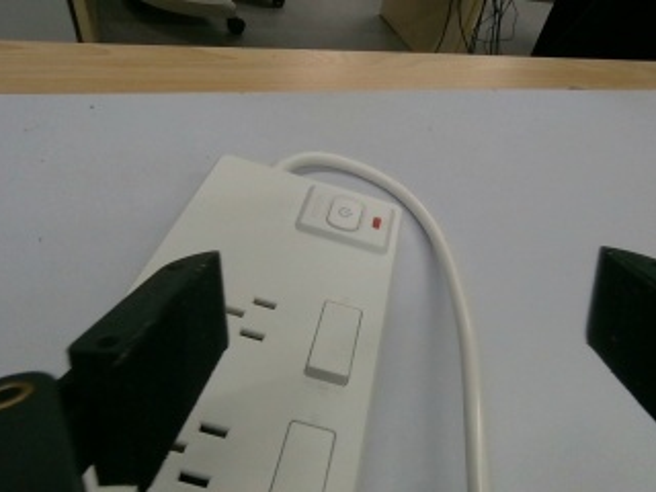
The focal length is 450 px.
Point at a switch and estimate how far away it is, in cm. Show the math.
Position in the image: (333, 353)
Opposite edges: (315, 338), (353, 348)
Size in the image = sqrt((353 - 315)^2 + (348 - 338)^2) = 39 px
True size ≈ 1.3 cm
Distance = focal length * true size / size in the image = 450 * 1.3 / 39 = 15.0 cm
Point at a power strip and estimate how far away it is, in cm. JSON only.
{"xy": [302, 234], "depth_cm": 17.7}
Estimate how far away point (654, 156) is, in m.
0.346
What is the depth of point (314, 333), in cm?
15.0
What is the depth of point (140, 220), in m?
0.194
